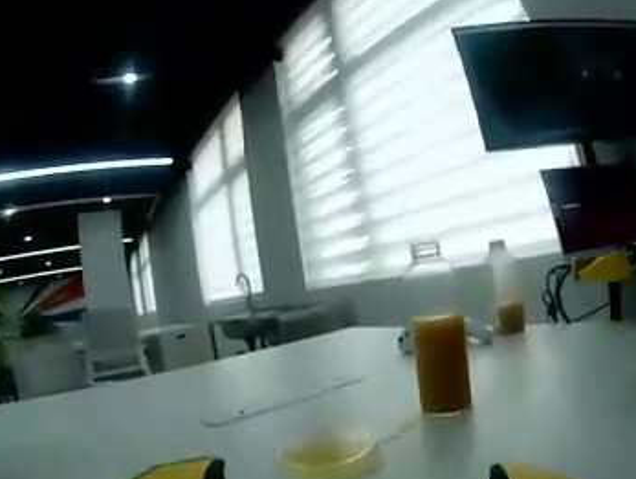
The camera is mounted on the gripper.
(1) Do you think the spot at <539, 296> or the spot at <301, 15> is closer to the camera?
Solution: spot at <539, 296>
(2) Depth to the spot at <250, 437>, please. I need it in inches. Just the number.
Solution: 17.6
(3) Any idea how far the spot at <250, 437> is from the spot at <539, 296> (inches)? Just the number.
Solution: 44.7
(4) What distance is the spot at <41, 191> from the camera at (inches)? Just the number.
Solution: 158.3
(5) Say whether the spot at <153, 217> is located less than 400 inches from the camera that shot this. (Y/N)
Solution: Y
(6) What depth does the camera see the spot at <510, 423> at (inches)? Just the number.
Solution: 13.5
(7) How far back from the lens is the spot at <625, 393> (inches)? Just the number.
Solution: 12.3
